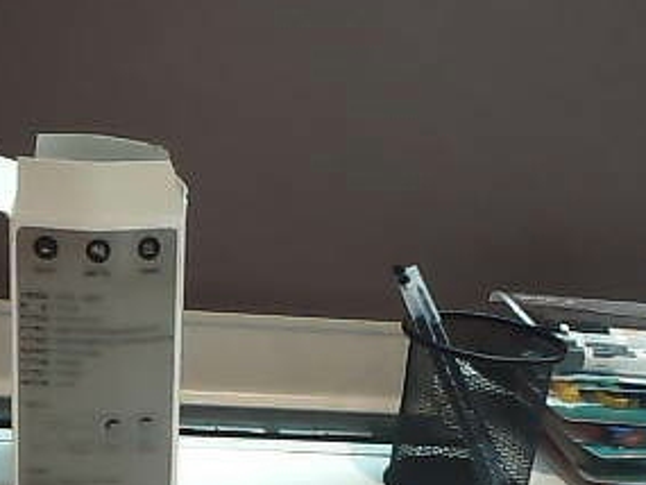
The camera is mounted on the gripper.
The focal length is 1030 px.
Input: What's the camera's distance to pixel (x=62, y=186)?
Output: Approx. 43.8 cm.
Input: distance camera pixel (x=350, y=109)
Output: Approx. 72.1 cm.
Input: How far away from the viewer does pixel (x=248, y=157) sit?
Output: Approx. 71.7 cm.
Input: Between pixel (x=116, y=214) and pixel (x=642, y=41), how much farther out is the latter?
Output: Approx. 29.9 cm.
